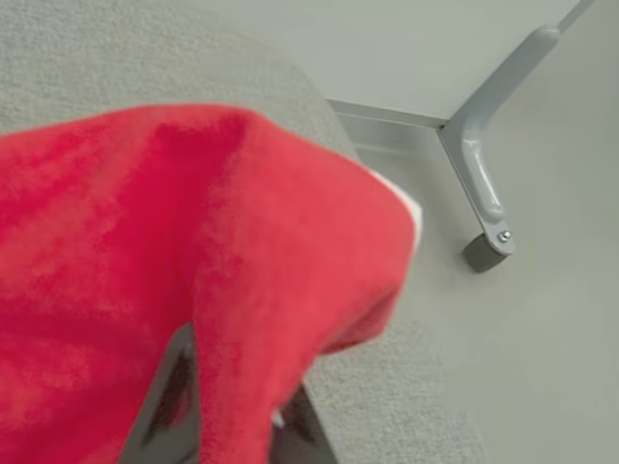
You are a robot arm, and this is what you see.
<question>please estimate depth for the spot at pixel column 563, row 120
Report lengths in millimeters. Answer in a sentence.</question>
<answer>That's 1486 millimetres.</answer>
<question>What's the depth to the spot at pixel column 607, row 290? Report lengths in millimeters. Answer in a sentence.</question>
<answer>The camera is 1207 millimetres from the spot at pixel column 607, row 290.</answer>
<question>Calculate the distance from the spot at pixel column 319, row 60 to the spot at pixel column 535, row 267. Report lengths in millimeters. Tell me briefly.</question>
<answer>543 millimetres</answer>
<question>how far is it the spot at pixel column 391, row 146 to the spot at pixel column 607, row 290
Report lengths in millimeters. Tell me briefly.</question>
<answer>About 478 millimetres apart.</answer>
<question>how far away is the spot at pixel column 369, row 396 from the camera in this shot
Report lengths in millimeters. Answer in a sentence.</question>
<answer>It's about 225 millimetres away.</answer>
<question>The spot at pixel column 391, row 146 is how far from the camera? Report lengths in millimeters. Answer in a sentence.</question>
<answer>I'd say 993 millimetres.</answer>
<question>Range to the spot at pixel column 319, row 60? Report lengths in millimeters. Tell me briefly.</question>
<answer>Estimated at 775 millimetres.</answer>
